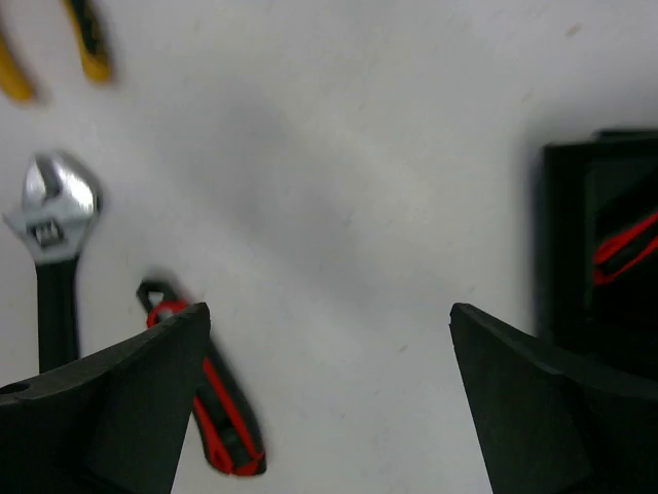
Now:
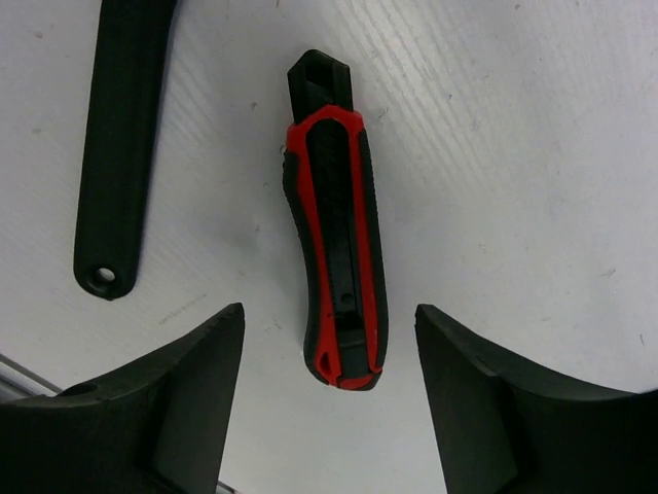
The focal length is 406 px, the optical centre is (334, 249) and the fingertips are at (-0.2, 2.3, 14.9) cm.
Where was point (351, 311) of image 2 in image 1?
[222, 415]
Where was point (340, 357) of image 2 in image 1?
[228, 452]
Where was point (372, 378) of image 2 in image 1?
[259, 463]
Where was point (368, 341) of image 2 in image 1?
[241, 435]
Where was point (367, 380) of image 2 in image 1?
[255, 465]
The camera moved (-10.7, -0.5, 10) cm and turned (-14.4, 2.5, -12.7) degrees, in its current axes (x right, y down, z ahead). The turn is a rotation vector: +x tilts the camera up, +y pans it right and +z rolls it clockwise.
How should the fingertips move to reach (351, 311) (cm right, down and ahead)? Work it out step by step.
Match in image 1: (222, 415)
Lens distortion: small
Without the rotation = (222, 415) rotated by (14.4, -2.5, 12.7) degrees = (189, 279)
Parallax in x = 189 - 351 = -162 px
Pixels from centre = 189 - 334 = -145 px
Depth = (focal length * move right - pixels from centre * move ahead) / parallax = (406 * (-10.7) - (-145) * 10) / (-162) = (-4344.2 - (-1450)) / (-162) = -2894.2 / (-162) = 17.9 cm
Right of the camera = (x - centre x) * depth / focal length = (351 - 334) * 17.9 / 406 = 0.7 cm
Down from the camera = (y - centre y) * depth / focal length = (311 - 249) * 17.9 / 406 = 2.7 cm
From the fingertips = (right, down, depth) - fingertips = (0.7, 2.7, 17.9) - (-0.2, 2.3, 14.9) = (0.9, 0.4, 3.0) cm
Between the fingers? no
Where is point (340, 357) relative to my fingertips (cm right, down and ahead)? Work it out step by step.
Match in image 1: (228, 452)
Lens distortion: small
Without the rotation = (228, 452) rotated by (14.4, -2.5, 12.7) degrees = (189, 312)
Parallax in x = 189 - 340 = -151 px
Pixels from centre = 189 - 334 = -145 px
Depth = (focal length * move right - pixels from centre * move ahead) / parallax = (406 * (-10.7) - (-145) * 10) / (-151) = (-4344.2 - (-1450)) / (-151) = -2894.2 / (-151) = 19.2 cm
Right of the camera = (x - centre x) * depth / focal length = (340 - 334) * 19.2 / 406 = 0.3 cm
Down from the camera = (y - centre y) * depth / focal length = (357 - 249) * 19.2 / 406 = 5.1 cm
From the fingertips = (right, down, depth) - fingertips = (0.3, 5.1, 19.2) - (-0.2, 2.3, 14.9) = (0.5, 2.8, 4.3) cm
Between the fingers? no
